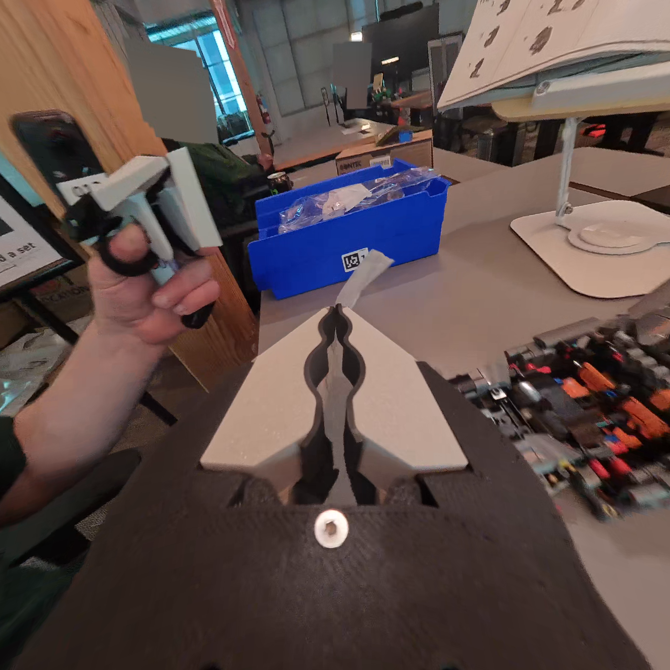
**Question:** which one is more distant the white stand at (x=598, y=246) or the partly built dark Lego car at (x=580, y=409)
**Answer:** the white stand

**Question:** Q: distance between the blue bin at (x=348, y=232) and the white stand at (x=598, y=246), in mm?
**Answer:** 313 mm

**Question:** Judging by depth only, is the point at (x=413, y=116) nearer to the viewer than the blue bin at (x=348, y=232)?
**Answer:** no

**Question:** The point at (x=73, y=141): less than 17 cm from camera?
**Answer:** no

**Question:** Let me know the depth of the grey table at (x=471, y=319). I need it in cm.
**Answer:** 32.2 cm

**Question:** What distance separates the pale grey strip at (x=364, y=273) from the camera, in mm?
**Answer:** 157 mm

